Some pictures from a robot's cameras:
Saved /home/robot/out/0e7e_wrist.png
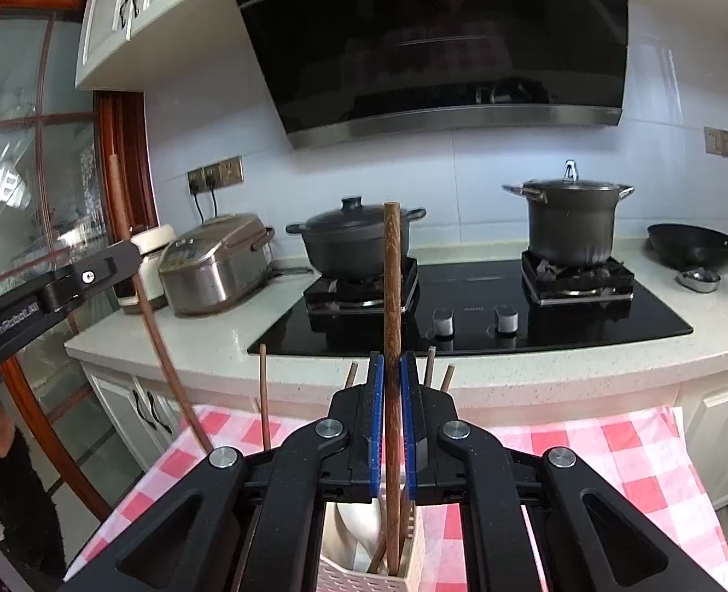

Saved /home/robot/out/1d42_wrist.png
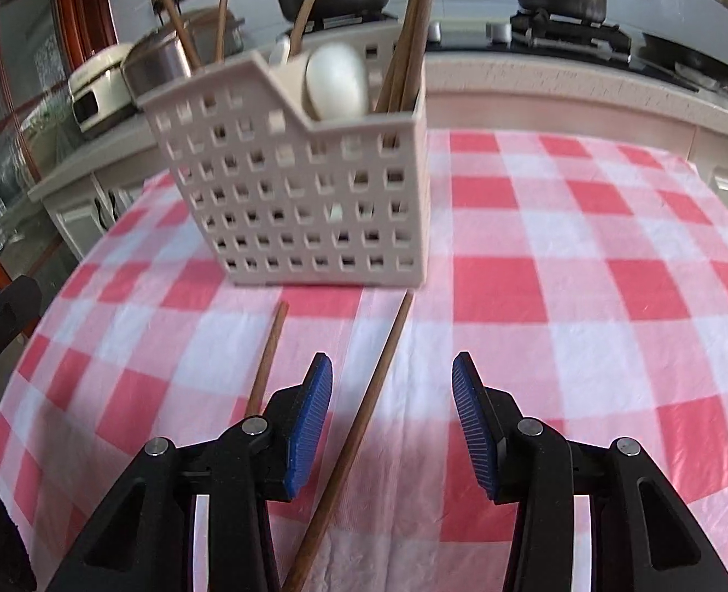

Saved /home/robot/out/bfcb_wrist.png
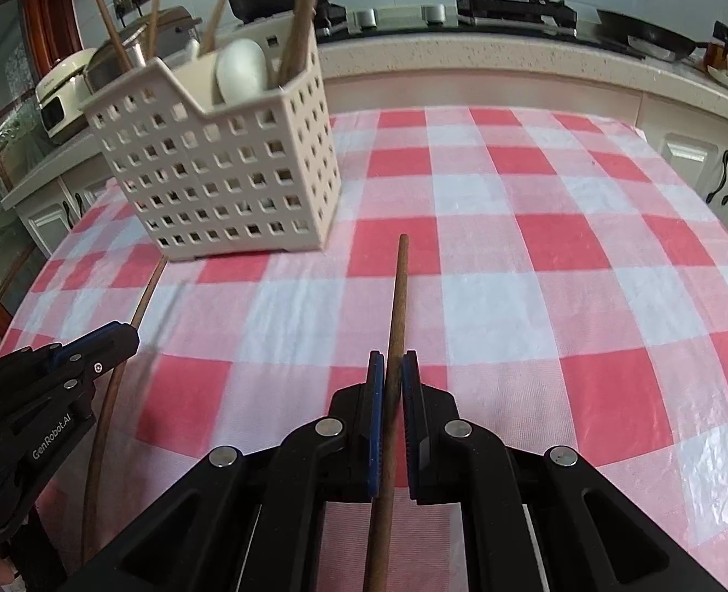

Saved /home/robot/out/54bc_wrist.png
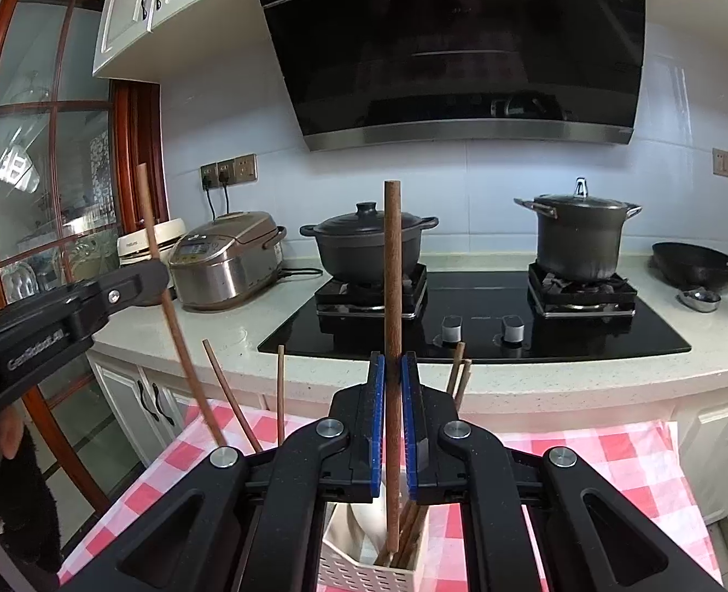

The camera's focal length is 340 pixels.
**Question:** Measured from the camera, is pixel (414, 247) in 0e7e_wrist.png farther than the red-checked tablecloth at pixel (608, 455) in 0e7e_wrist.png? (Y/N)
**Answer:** Y

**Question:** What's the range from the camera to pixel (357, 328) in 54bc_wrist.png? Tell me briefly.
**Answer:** Looks like 650mm.

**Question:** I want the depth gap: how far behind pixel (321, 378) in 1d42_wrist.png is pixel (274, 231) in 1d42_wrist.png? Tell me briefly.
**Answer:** 81mm behind.

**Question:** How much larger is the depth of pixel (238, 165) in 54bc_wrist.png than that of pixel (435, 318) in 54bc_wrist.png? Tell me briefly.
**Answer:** Estimated 407mm.

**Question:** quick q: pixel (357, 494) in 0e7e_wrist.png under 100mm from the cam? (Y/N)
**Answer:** Y

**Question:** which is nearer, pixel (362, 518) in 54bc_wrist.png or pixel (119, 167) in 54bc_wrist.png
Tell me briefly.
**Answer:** Pixel (362, 518) in 54bc_wrist.png is closer.

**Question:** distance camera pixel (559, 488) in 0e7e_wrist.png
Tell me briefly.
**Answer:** Roughly 54mm from the viewpoint.

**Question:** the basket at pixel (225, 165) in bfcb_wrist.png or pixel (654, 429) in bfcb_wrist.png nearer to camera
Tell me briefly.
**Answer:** Pixel (654, 429) in bfcb_wrist.png, it seems.

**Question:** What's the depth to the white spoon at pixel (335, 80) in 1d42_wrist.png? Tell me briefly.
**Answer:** Estimated at 162mm.

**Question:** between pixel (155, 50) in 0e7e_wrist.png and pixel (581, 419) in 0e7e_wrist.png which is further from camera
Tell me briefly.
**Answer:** Pixel (155, 50) in 0e7e_wrist.png, by depth.

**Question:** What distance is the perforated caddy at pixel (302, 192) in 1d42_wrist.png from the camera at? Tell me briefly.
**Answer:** About 166mm from the camera.

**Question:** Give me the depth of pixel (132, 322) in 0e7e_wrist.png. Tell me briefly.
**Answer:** It's about 862mm away.

